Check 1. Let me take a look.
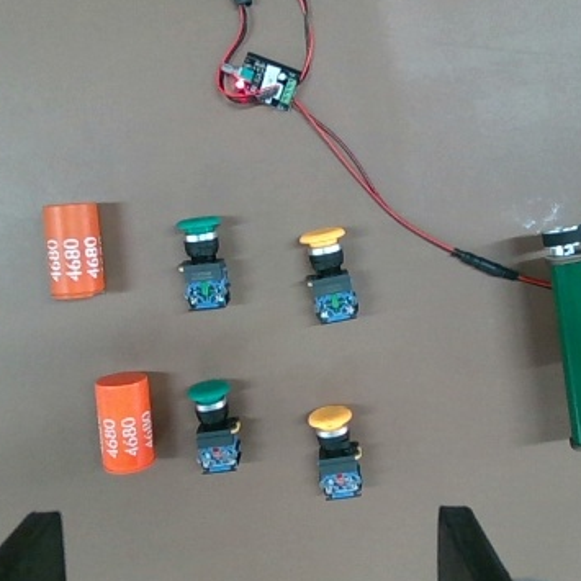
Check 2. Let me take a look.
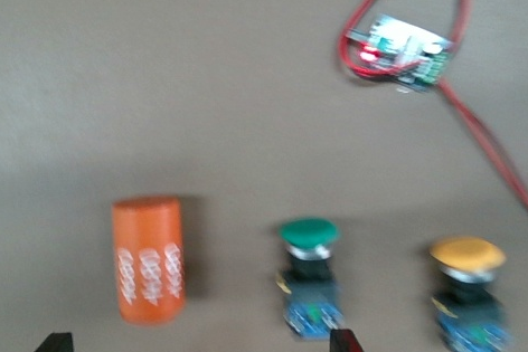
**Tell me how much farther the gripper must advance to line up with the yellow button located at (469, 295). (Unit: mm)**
121 mm.

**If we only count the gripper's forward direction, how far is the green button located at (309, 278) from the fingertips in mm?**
133 mm.

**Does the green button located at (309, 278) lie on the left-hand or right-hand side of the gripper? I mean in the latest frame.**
Right.

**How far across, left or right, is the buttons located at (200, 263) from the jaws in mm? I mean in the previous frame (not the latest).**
71 mm left.

